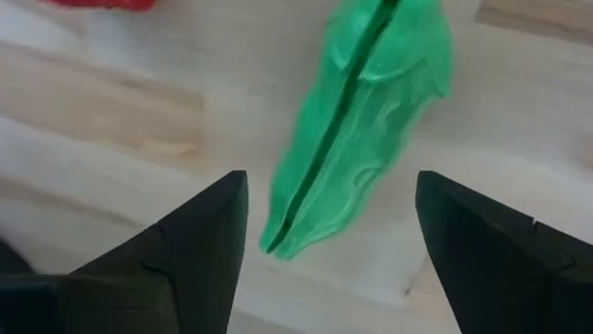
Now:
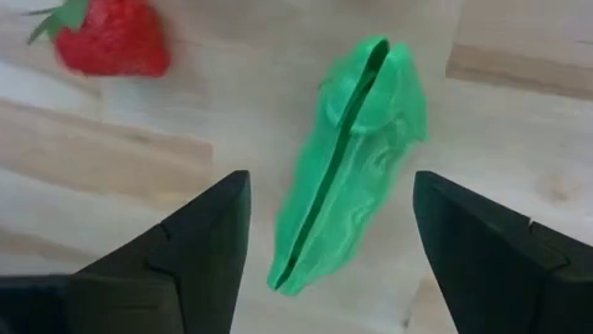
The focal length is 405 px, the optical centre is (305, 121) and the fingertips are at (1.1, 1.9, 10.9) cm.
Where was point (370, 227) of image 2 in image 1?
[376, 189]
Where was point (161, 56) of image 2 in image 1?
out of view
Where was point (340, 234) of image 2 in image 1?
[342, 196]
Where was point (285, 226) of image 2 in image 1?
[282, 185]
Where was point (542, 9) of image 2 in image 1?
out of view
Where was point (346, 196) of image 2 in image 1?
[351, 155]
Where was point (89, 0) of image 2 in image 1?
out of view
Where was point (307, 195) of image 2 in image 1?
[306, 152]
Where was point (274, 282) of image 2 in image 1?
[267, 245]
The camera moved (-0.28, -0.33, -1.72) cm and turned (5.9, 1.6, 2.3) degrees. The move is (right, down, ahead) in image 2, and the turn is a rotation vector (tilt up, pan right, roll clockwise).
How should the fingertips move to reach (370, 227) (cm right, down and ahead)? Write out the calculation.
In image 1: (376, 189)
Lens distortion: small
Without the rotation = (376, 189) rotated by (-5.9, -1.6, -2.3) degrees = (369, 230)
Parallax in y = 230 - 227 = 3 px, too small to triangulate
Depth ≈ 16.3 cm
Right of the camera = (x - centre x) × depth / focal length = (370 - 305) × 16.3 / 405 = 2.6 cm
Down from the camera = (y - centre y) × depth / focal length = (227 - 121) × 16.3 / 405 = 4.3 cm
From the fingertips = (right, down, depth) - fingertips = (2.6, 4.3, 16.3) - (1.1, 1.9, 10.9) = (1.5, 2.4, 5.4) cm
Between the fingers? no
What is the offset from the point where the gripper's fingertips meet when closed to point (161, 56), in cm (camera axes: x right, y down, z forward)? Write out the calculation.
In image 1: out of view, so can't triangulate
Depth ≈ 14.0 cm
Right of the camera = (x - centre x) × depth / focal length = (161 - 305) × 14.0 / 405 = -5.0 cm
Down from the camera = (y - centre y) × depth / focal length = (56 - 121) × 14.0 / 405 = -2.2 cm
From the fingertips = (right, down, depth) - fingertips = (-5.0, -2.2, 14.0) - (1.1, 1.9, 10.9) = (-6.1, -4.1, 3.1) cm
Between the fingers? no
